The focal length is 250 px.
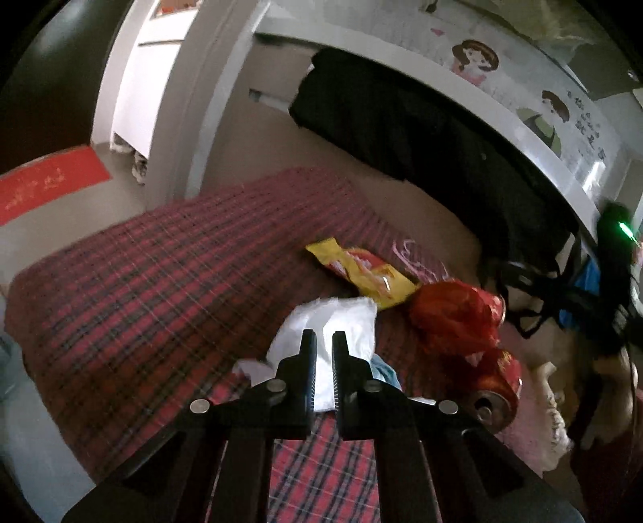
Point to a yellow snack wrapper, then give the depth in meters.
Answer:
[362, 274], 0.248 meters

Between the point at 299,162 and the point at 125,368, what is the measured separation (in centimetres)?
50.9

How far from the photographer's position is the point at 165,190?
1.826ft

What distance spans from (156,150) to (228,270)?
0.601m

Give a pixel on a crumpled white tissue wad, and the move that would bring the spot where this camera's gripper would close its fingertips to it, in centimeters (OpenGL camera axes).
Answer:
(346, 318), offset (1.3, 0.9, -0.3)

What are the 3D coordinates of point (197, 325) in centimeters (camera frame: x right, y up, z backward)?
(-8.4, -3.6, -14.9)

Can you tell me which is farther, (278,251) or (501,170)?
(501,170)

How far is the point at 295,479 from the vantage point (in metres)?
0.101

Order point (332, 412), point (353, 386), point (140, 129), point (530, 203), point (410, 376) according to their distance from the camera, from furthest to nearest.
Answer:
point (140, 129) > point (530, 203) > point (410, 376) > point (332, 412) > point (353, 386)

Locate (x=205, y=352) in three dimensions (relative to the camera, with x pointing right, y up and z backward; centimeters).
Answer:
(-7.4, -5.1, -13.9)

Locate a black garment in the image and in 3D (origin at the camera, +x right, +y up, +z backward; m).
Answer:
(422, 133), at (0.179, 0.247, -0.368)

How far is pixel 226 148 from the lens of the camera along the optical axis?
1.875ft

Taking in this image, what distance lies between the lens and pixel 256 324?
0.174 metres

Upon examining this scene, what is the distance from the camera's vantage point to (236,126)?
534mm

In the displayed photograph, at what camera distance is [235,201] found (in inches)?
11.10

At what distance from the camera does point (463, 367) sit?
22.9cm

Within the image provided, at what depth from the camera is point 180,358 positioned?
12.6 centimetres

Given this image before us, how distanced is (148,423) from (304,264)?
0.656 feet

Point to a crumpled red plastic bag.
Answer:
(454, 314)

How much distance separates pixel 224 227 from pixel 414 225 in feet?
1.211

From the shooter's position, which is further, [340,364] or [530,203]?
[530,203]

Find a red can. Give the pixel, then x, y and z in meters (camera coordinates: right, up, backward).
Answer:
(498, 386), at (0.156, -0.102, -0.160)

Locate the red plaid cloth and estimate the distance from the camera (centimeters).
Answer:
[161,290], 15.2 centimeters
